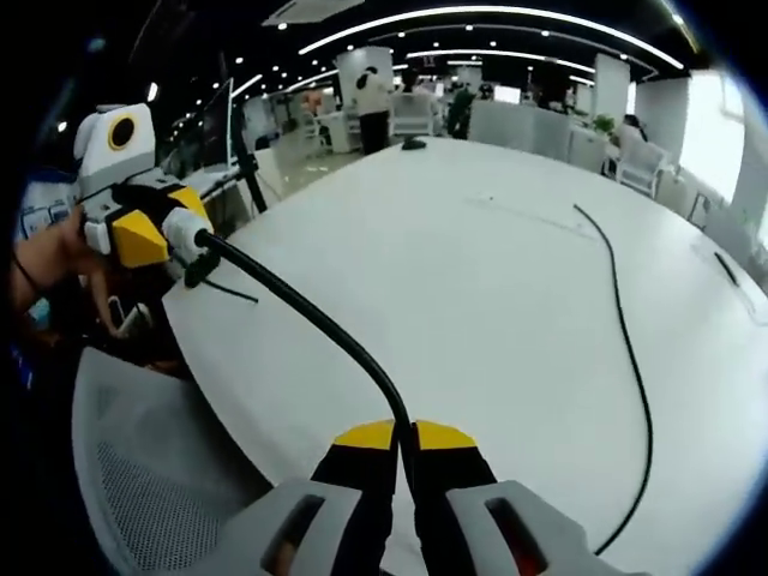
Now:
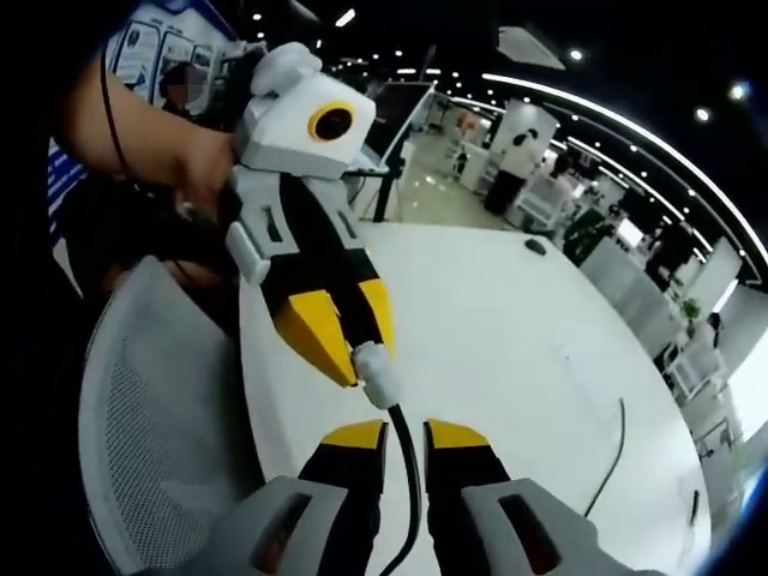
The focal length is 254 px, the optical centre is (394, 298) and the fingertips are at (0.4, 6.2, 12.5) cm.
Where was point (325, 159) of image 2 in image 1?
[132, 158]
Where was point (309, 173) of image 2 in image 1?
[127, 175]
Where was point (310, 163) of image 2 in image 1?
[124, 167]
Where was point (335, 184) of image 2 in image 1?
[151, 170]
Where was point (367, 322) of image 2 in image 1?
[170, 204]
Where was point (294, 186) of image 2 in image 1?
[122, 188]
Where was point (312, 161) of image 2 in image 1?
[125, 165]
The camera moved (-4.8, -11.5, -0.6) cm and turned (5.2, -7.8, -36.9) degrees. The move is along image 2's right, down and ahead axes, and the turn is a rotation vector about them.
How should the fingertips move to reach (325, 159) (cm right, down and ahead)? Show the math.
Same point in image 1: (132, 158)
Lens distortion: too large to triangulate
Depth ≈ 14.3 cm
Right of the camera ≈ -4.5 cm
Down from the camera ≈ -9.1 cm
Offset = (right, down, depth) − fingertips = (-4.5, -9.1, 14.3) − (0.4, 6.2, 12.5) = (-4.9, -15.3, 1.8) cm
Would the fingertips close on that exact spot? no
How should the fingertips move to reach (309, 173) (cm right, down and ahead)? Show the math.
Same point in image 1: (127, 175)
Lens distortion: too large to triangulate
Depth ≈ 14.6 cm
Right of the camera ≈ -5.6 cm
Down from the camera ≈ -8.2 cm
Offset = (right, down, depth) − fingertips = (-5.6, -8.2, 14.6) − (0.4, 6.2, 12.5) = (-6.0, -14.4, 2.1) cm
Would the fingertips close on that exact spot? no
